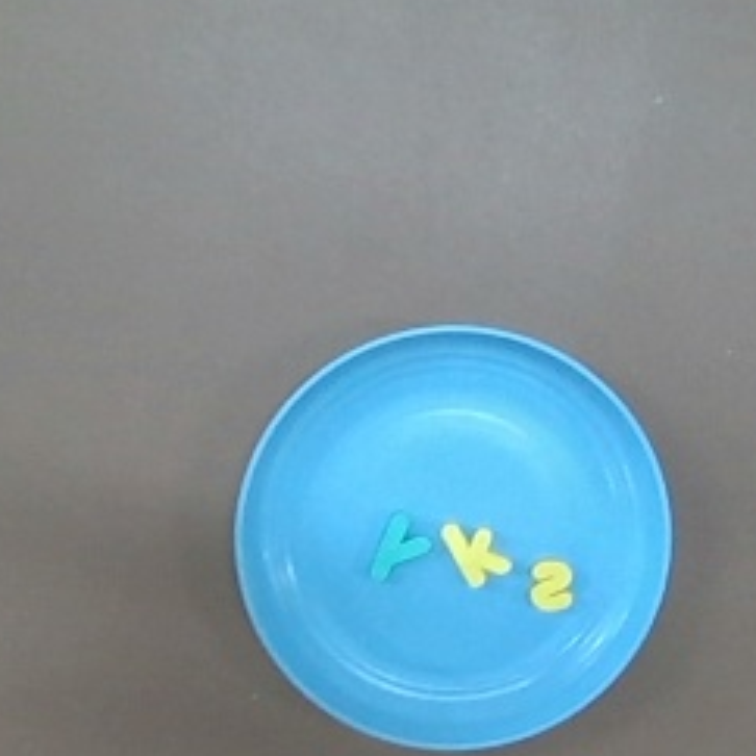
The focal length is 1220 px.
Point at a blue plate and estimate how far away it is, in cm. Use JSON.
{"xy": [454, 513], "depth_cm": 57.1}
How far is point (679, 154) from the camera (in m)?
0.543
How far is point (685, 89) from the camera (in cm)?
53.8
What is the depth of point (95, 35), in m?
0.539
